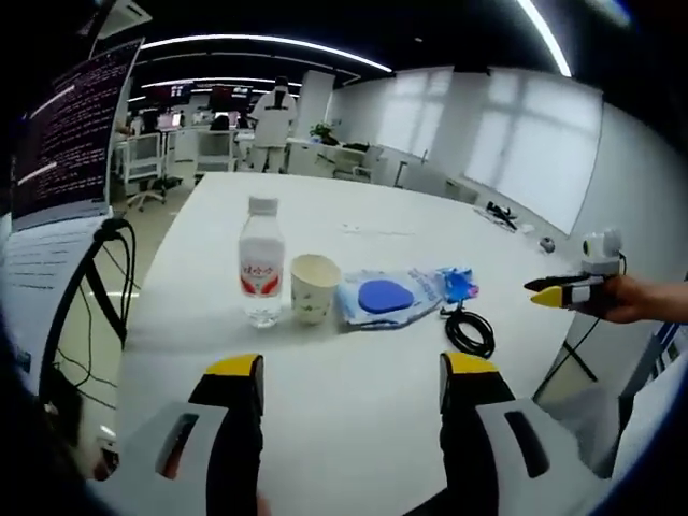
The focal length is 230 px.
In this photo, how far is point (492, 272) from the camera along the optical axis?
0.632 metres

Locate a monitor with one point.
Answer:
[75,130]

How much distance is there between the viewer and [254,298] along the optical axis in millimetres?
252

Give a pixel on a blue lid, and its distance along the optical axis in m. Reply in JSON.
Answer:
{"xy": [382, 296], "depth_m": 0.394}

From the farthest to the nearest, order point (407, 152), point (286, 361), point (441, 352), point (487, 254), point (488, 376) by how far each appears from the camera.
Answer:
point (407, 152), point (487, 254), point (441, 352), point (286, 361), point (488, 376)

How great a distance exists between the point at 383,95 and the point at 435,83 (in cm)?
144.7

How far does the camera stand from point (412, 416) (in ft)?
0.719

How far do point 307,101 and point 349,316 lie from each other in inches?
241.81

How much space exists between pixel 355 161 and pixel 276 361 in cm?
352.6

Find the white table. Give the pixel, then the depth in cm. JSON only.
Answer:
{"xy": [321, 376], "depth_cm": 24.8}

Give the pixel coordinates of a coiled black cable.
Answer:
(468, 331)

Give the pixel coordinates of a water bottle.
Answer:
(262, 260)

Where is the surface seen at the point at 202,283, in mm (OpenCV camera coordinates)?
(-247, 44, 319)

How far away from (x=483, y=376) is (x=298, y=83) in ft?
23.173

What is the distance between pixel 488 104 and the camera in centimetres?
213.7

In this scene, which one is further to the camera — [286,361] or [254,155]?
[254,155]

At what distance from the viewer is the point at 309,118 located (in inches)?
201.64

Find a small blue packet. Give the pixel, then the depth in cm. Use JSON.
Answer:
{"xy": [460, 284], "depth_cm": 50.1}

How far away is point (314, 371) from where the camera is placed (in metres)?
0.252

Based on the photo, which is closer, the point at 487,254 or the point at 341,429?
the point at 341,429

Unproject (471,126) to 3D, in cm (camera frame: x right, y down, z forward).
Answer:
(165.6, -180.3, 244.9)

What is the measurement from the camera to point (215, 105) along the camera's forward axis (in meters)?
2.095

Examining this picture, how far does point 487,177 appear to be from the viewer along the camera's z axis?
7.741 ft
